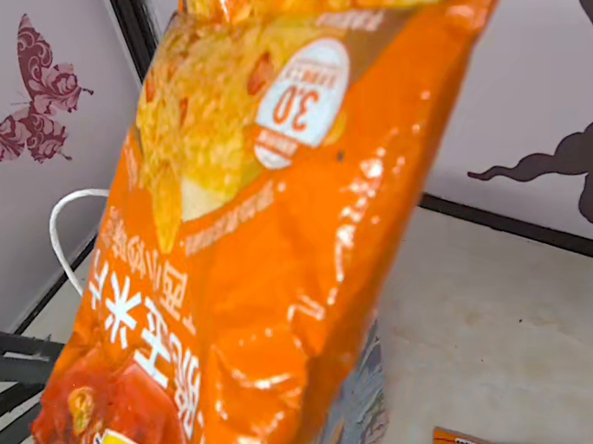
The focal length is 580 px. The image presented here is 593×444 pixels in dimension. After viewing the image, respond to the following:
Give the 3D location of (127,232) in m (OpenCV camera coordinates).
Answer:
(-0.045, 0.003, 0.149)

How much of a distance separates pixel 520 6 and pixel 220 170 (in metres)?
0.550

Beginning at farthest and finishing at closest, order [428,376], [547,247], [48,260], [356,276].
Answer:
[48,260], [547,247], [428,376], [356,276]

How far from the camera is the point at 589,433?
21.62 inches

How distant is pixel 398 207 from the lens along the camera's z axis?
0.083 m

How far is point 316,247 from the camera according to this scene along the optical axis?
86 mm

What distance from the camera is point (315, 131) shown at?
0.308ft

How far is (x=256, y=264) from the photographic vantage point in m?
0.093

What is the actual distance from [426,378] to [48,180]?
531 millimetres

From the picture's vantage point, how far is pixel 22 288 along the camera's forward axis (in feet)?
2.508

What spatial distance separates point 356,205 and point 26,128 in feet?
2.390

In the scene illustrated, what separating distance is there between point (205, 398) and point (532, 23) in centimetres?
58.4

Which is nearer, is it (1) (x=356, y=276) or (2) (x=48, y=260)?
(1) (x=356, y=276)

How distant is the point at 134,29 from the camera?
802 millimetres

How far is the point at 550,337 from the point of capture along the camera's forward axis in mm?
611

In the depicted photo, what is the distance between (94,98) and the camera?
796mm

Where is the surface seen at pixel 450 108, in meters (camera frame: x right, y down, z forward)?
(0.020, -0.014, 0.083)

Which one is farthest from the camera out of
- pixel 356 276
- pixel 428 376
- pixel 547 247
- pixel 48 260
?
pixel 48 260

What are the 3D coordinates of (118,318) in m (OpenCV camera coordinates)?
(-0.048, 0.024, 0.148)

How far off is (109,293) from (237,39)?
0.239 ft

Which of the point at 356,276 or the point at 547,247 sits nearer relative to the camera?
the point at 356,276

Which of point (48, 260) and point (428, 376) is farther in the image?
point (48, 260)

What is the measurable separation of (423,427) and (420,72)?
0.536m
